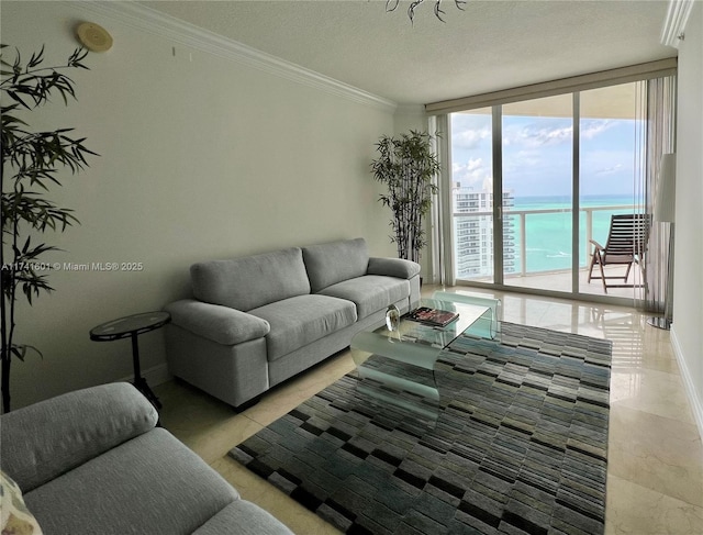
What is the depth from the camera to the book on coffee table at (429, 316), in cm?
286.1
